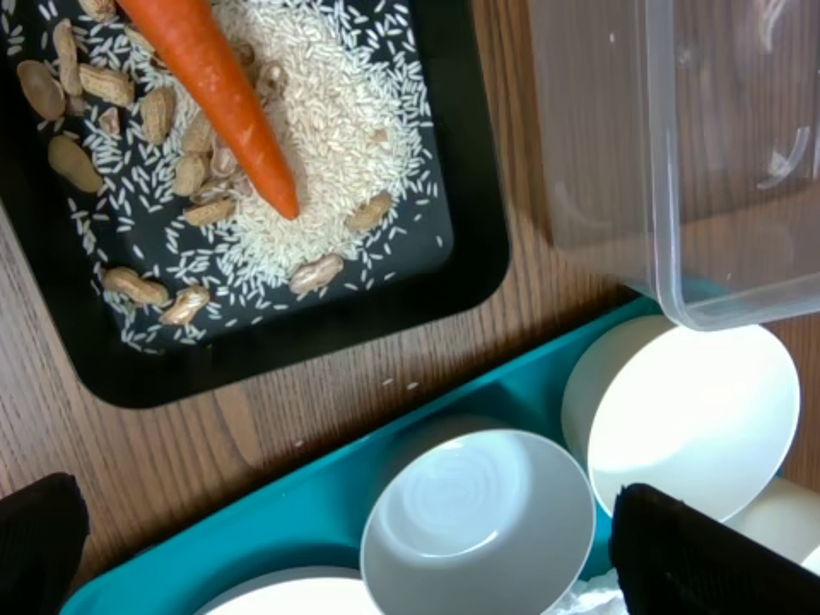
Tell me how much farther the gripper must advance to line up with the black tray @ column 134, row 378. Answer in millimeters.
134 millimeters.
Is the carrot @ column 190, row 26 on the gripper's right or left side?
Left.
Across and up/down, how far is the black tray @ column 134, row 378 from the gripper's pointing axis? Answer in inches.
3.7 inches left / 2.5 inches down.
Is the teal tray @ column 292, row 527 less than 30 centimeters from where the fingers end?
Yes.
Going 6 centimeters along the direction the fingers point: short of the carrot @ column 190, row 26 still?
Yes.
